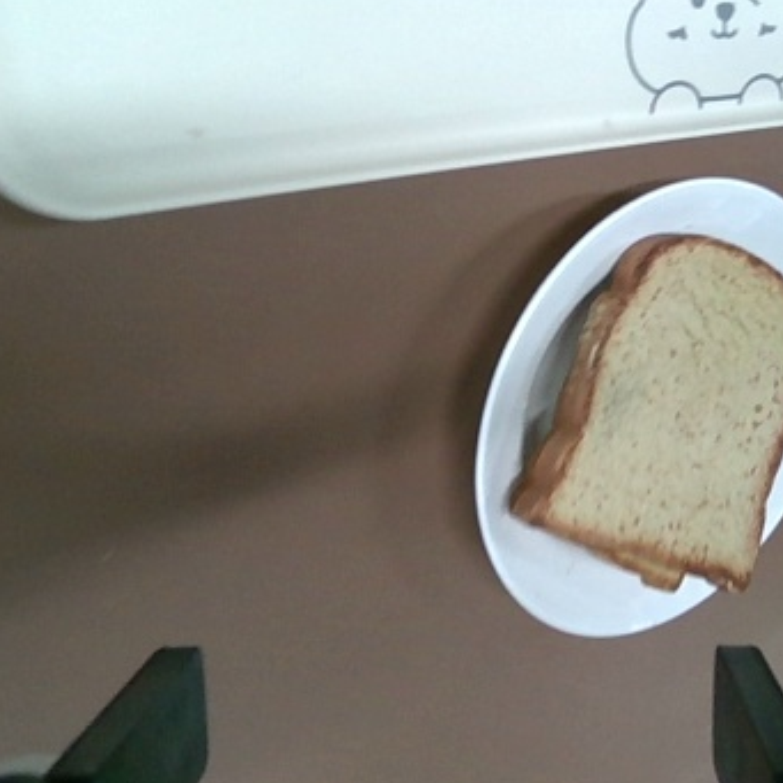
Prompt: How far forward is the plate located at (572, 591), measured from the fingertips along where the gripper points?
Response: approx. 24.7 cm

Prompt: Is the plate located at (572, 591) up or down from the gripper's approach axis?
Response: down

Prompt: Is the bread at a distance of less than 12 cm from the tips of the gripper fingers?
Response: no

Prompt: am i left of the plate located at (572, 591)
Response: yes

